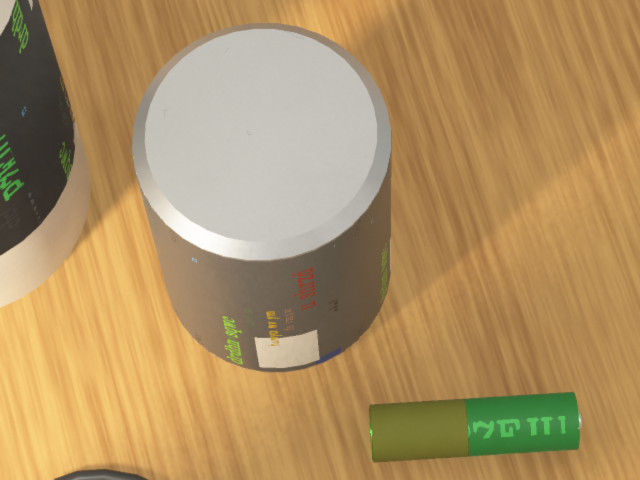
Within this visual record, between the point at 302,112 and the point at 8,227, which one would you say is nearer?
the point at 302,112

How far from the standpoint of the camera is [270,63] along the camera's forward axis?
0.648 metres

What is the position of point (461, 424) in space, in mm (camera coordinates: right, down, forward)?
(44, 57, 703)

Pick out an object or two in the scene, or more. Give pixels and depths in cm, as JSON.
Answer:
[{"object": "battery", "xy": [474, 427], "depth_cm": 70.3}]

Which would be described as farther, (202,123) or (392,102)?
(392,102)

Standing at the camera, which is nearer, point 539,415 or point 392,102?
point 539,415

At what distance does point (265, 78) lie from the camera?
25.46 inches

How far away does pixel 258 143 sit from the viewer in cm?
64.0

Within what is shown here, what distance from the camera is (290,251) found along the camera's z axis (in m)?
0.630

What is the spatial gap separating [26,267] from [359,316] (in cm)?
10.9

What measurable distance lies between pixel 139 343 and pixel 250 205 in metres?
0.118

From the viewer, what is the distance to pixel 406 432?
0.703m

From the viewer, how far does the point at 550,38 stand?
77.1cm

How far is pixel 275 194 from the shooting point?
0.634 m

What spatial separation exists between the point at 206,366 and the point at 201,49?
12.5 centimetres

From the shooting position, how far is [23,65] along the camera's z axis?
630mm

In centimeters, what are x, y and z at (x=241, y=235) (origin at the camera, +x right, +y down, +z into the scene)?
(-2.2, -0.1, 62.9)

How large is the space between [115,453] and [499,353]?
12.8 centimetres
